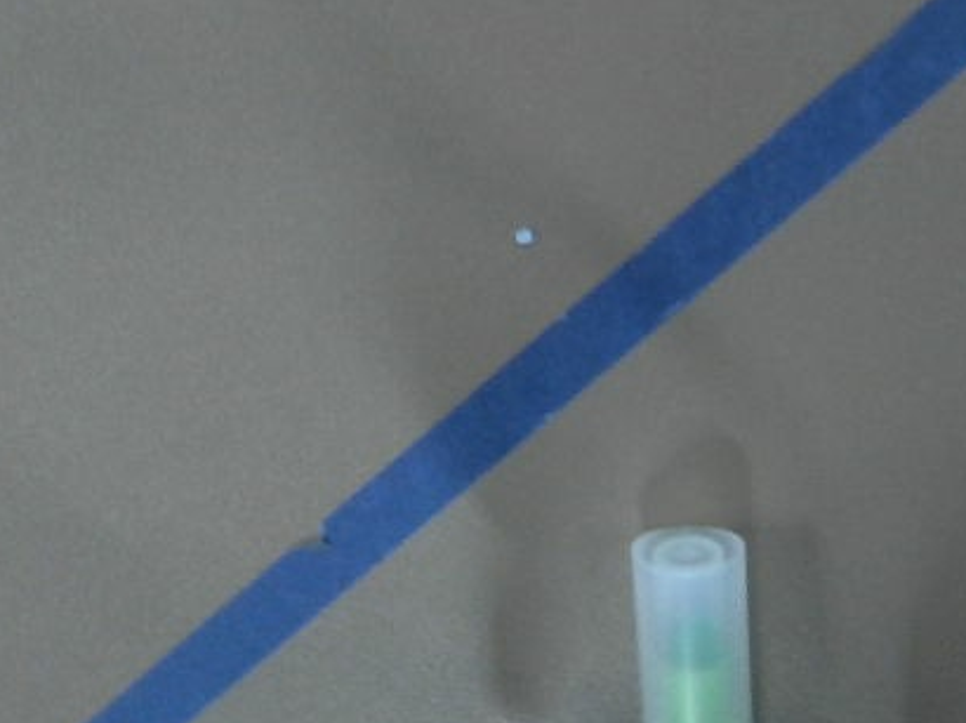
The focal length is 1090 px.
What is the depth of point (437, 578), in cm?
15.9
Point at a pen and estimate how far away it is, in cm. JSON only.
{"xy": [691, 665], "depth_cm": 14.8}
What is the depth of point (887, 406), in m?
0.152
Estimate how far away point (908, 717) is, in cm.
16.0
